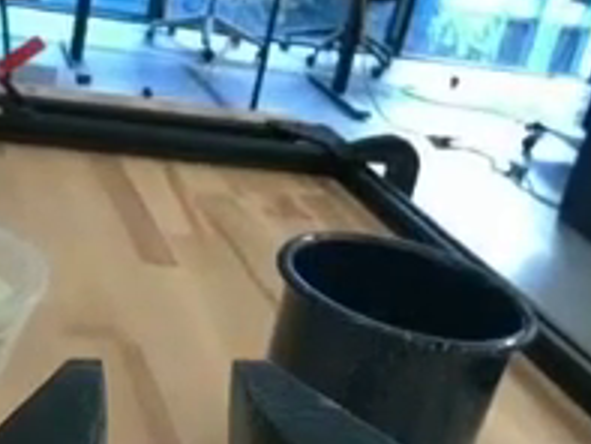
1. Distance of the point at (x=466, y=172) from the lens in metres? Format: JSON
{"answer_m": 4.24}
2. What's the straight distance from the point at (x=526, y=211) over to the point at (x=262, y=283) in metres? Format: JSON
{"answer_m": 3.45}
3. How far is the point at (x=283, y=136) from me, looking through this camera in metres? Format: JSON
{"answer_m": 0.85}
